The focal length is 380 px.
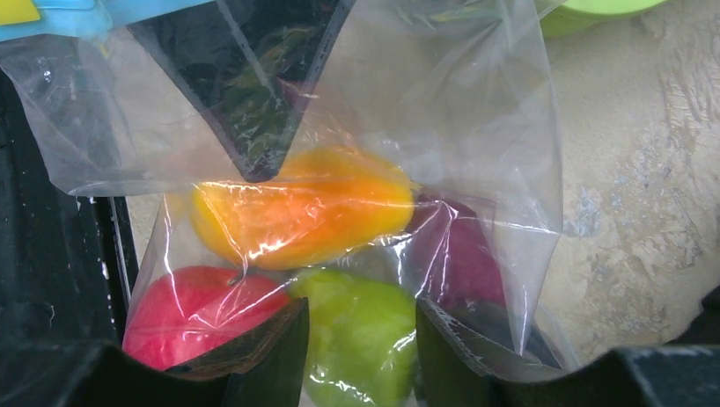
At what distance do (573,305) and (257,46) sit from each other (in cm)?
24.1

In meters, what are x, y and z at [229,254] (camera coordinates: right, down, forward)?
(-0.055, 0.022, 0.162)

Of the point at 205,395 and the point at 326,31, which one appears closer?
the point at 205,395

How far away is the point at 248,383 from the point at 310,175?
0.11 m

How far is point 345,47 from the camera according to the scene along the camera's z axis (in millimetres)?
244

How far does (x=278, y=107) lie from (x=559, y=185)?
7.87 inches

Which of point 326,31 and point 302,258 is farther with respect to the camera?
point 302,258

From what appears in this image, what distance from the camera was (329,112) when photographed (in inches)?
9.54

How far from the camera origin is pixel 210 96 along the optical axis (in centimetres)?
11.7

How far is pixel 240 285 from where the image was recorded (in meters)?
0.16

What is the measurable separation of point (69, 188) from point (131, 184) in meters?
0.04

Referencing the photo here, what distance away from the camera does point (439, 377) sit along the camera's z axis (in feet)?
0.29

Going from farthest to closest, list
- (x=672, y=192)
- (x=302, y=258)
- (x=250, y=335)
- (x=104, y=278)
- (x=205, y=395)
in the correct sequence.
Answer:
1. (x=672, y=192)
2. (x=104, y=278)
3. (x=302, y=258)
4. (x=250, y=335)
5. (x=205, y=395)

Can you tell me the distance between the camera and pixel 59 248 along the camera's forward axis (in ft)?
0.74

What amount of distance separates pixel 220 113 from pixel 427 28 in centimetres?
17.0

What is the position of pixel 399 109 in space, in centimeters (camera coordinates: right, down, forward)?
(2.5, -6.0, 24.4)

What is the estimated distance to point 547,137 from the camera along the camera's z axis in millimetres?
248

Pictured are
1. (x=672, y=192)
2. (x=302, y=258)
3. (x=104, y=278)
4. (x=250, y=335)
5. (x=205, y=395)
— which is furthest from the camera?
(x=672, y=192)

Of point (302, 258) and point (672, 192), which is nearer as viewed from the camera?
point (302, 258)

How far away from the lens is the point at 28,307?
0.22m

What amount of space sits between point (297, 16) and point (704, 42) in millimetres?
302

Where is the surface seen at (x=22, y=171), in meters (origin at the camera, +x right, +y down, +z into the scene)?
(-0.199, -0.019, 0.226)

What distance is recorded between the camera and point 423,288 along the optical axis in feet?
0.67
